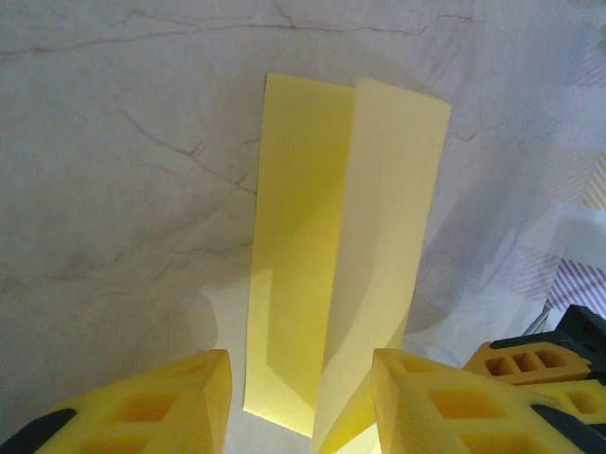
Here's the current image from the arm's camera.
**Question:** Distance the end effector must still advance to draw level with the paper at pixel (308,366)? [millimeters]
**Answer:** Roughly 8 mm.

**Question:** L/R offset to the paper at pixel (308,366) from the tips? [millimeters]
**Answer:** 2 mm to the right.

